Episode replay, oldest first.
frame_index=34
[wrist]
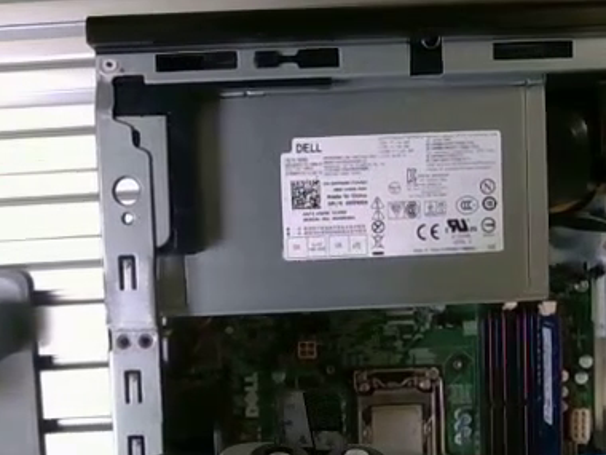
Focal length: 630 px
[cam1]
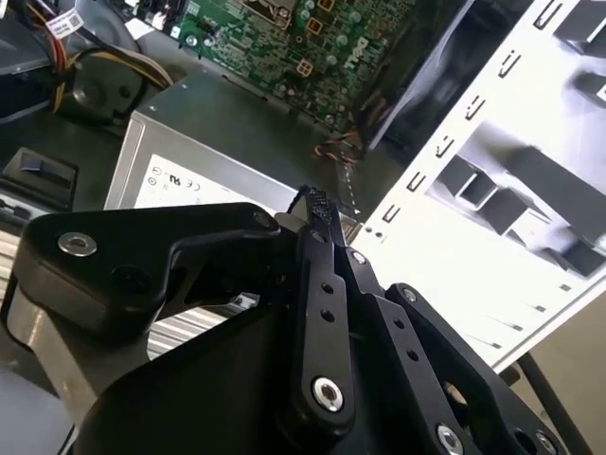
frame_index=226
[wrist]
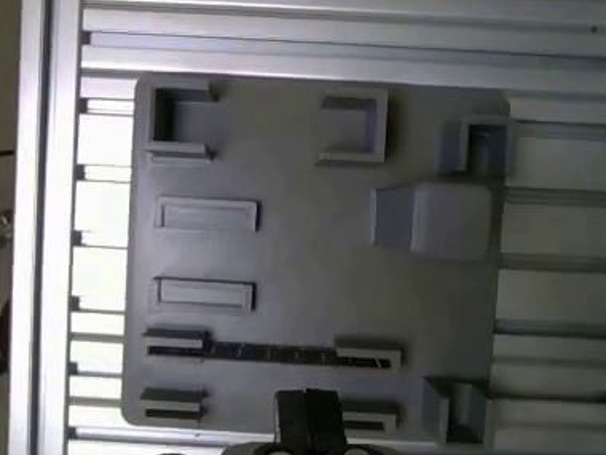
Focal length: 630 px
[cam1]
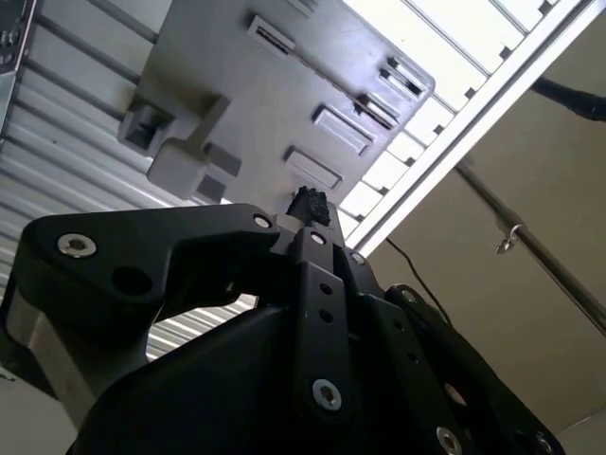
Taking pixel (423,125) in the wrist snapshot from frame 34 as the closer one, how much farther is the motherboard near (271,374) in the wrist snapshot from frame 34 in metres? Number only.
0.138
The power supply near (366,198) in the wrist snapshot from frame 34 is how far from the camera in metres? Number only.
0.224
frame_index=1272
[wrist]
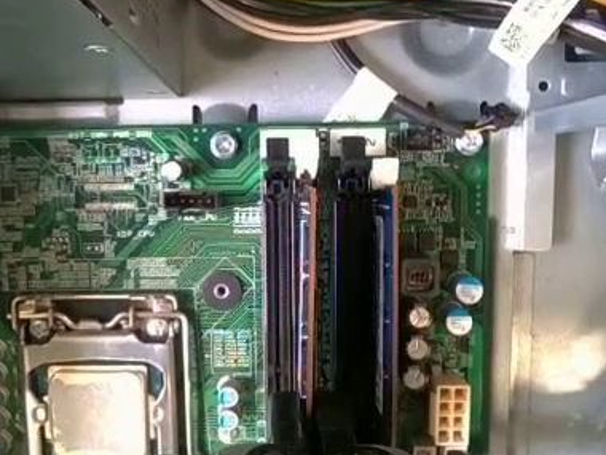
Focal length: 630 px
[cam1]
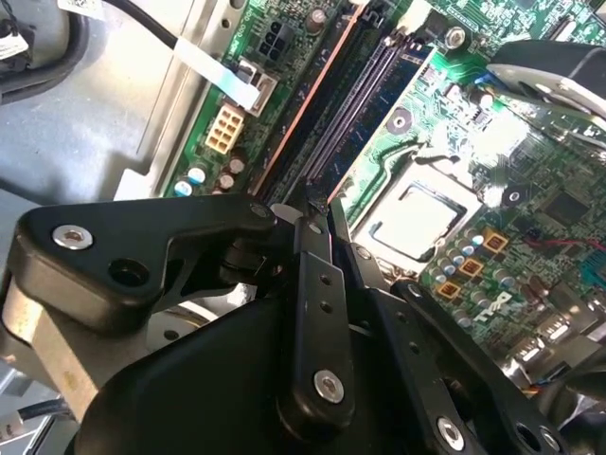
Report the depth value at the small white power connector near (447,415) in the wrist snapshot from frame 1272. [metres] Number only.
0.187
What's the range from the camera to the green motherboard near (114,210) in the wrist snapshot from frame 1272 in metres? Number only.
0.185
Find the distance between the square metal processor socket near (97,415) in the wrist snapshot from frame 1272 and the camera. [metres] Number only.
0.186
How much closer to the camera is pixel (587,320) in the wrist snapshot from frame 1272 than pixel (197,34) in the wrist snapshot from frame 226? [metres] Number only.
0.153
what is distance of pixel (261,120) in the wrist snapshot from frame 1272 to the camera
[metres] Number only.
0.195
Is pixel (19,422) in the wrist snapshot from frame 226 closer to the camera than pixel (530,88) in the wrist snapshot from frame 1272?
nope
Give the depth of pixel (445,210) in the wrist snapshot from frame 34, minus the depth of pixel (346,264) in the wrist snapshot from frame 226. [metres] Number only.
-0.143
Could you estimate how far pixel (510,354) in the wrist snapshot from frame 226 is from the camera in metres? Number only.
0.384
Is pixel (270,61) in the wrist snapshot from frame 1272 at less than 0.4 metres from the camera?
yep
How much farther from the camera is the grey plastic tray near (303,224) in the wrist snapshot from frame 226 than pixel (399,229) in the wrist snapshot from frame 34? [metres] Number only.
0.142
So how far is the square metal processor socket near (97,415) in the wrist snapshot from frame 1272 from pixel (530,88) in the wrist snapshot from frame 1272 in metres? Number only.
0.164
